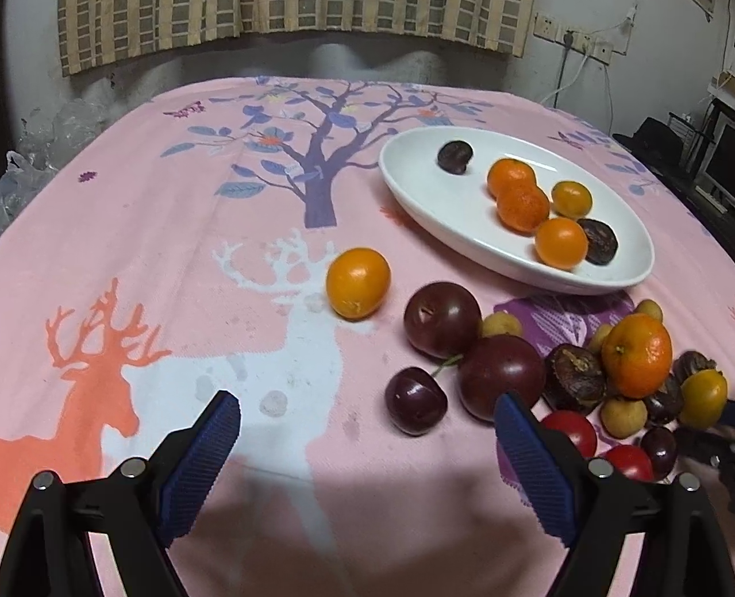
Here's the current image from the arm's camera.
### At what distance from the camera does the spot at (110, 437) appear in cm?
12.5 cm

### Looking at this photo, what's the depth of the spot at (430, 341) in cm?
16.5 cm

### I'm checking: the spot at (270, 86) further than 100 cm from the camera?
No

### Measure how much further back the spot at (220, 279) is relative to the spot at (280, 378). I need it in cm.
4.0 cm

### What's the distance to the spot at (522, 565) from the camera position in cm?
10.5 cm

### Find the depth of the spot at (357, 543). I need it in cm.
11.4 cm

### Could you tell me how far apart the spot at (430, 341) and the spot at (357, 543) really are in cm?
9.7 cm

